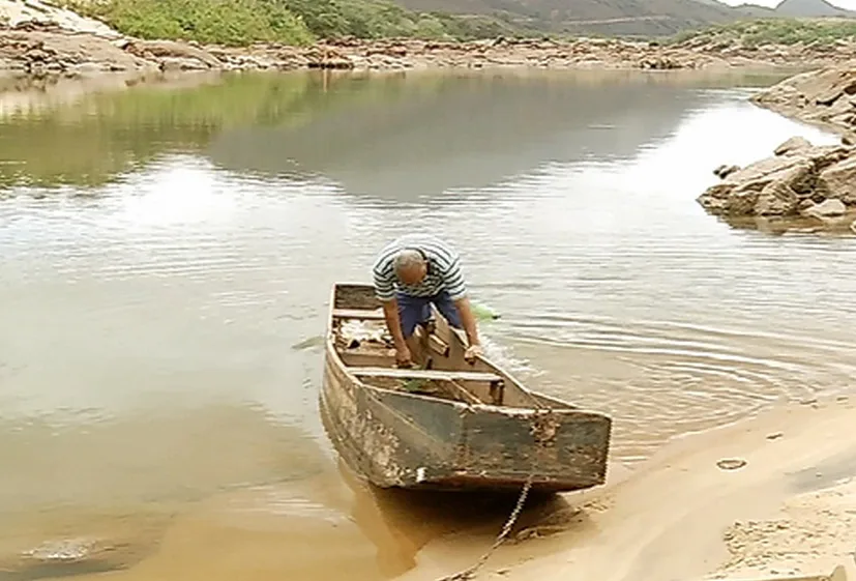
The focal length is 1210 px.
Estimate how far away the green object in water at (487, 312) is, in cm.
1243.0
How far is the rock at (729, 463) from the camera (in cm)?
819.5
